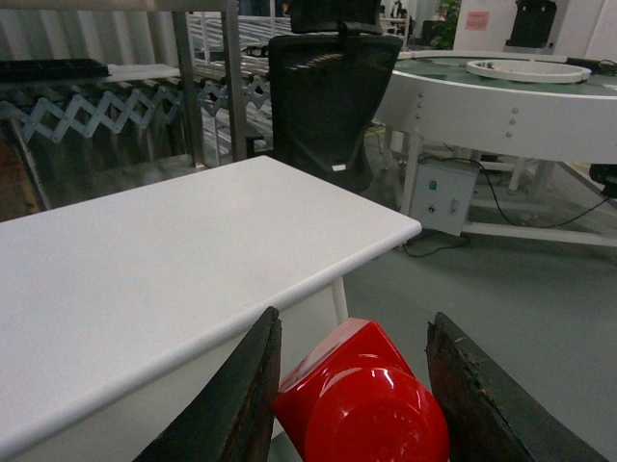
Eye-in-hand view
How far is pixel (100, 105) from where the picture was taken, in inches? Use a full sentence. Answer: From the lens, pixel (100, 105) is about 64in away.
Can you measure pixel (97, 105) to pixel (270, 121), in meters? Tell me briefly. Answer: Straight-line distance, pixel (97, 105) to pixel (270, 121): 0.73m.
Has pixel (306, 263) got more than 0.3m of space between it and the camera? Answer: yes
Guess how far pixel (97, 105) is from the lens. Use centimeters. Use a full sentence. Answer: The distance from the camera to pixel (97, 105) is 163cm.
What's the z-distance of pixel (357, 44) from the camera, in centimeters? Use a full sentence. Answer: Along the camera's viewing axis, pixel (357, 44) is 127cm out.
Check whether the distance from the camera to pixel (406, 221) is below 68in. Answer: yes
